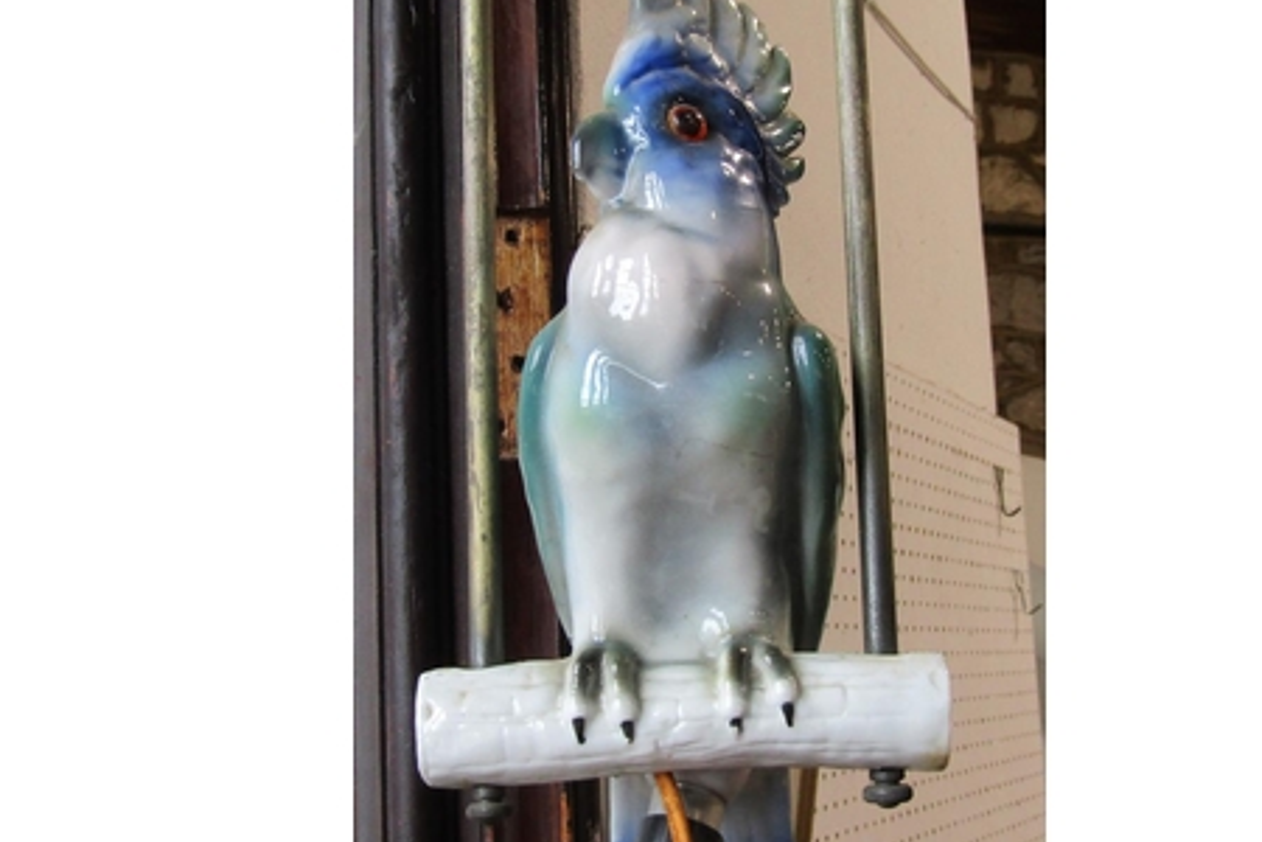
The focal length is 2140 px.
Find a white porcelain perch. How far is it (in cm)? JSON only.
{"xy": [685, 725], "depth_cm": 81.6}
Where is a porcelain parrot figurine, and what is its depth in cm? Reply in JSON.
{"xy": [688, 408], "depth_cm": 85.8}
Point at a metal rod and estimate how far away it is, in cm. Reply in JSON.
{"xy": [848, 141], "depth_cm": 86.9}
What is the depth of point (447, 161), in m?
1.118
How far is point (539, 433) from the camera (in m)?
0.892
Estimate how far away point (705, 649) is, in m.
0.857
